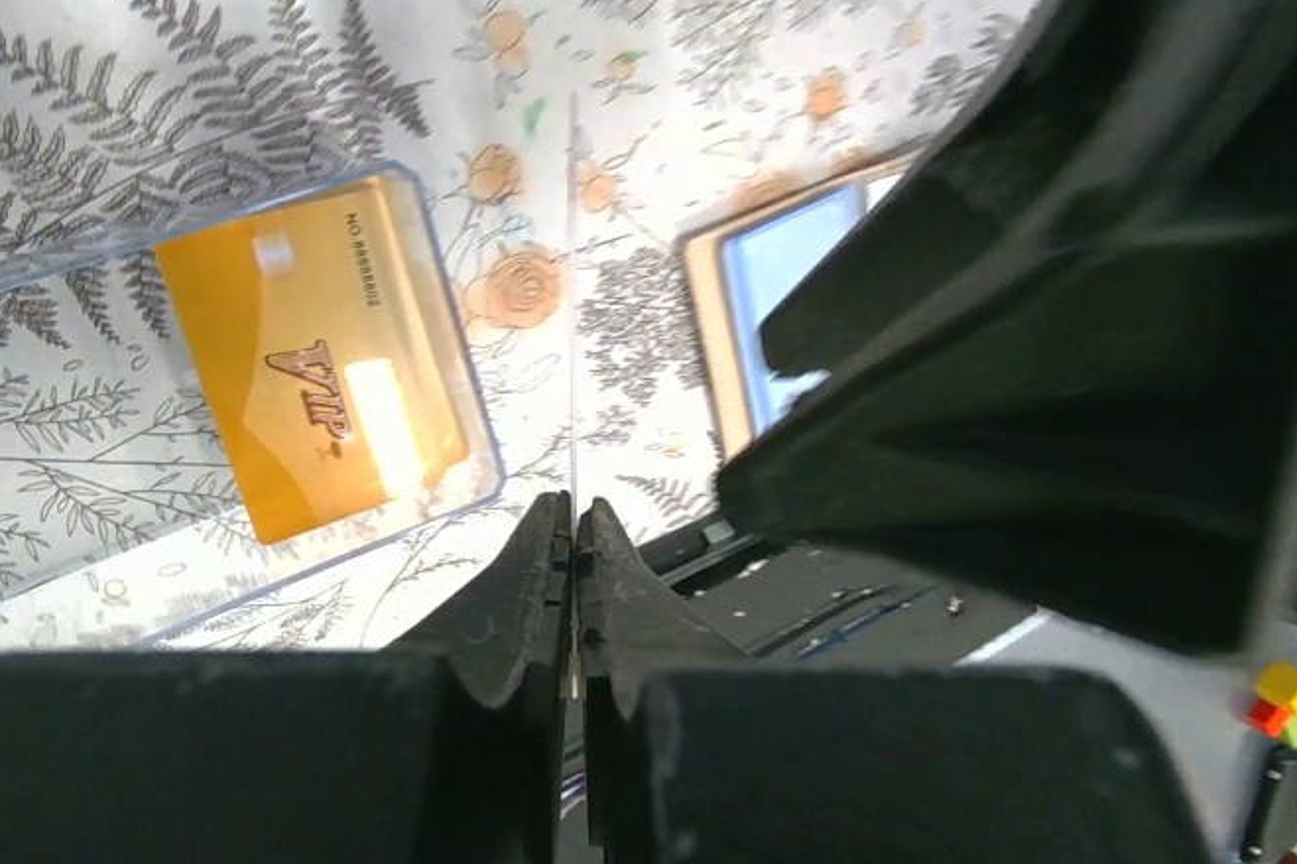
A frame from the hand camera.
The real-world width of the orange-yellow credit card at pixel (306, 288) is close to 63 mm.
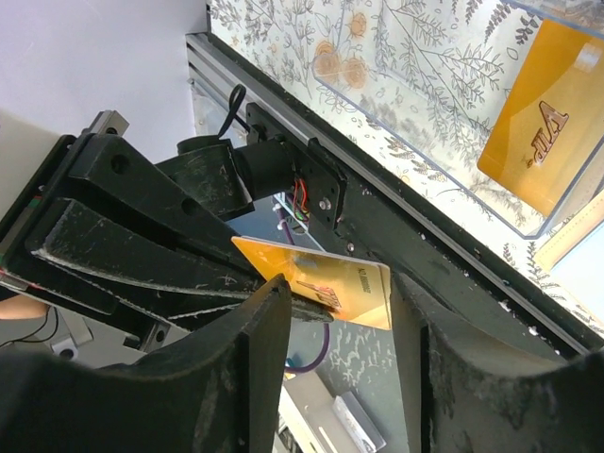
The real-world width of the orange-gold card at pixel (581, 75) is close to 49 mm.
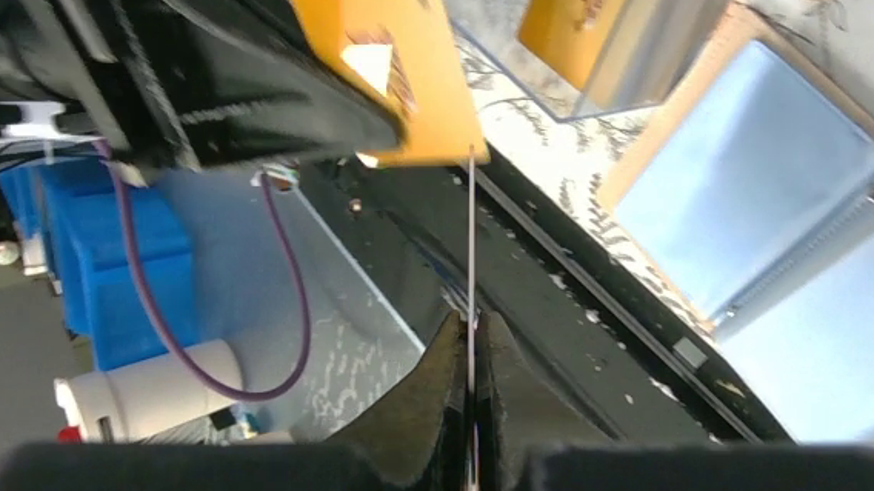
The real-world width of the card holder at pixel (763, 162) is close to 63 mm.
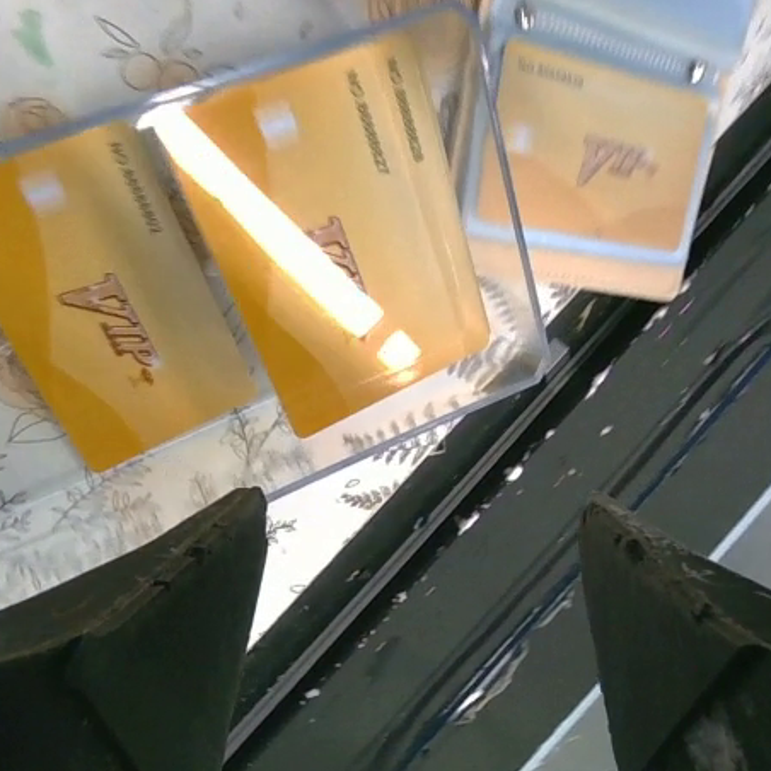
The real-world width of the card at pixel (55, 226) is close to 54 mm.
